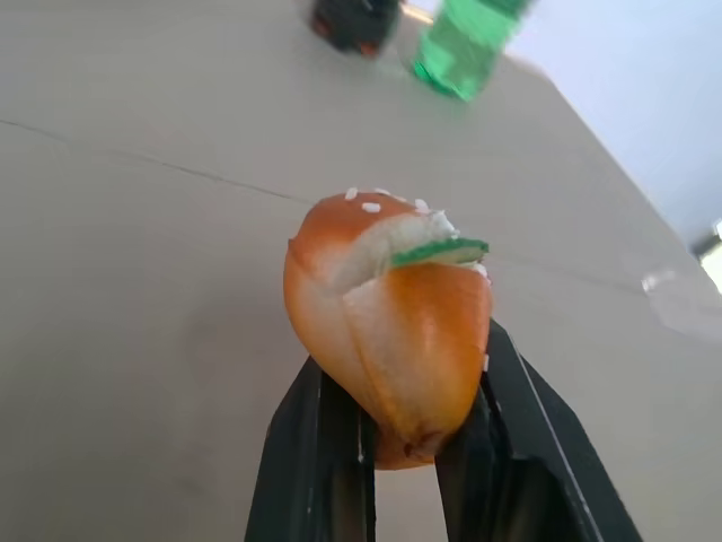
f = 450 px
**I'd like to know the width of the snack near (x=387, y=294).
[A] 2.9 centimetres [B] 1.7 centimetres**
A

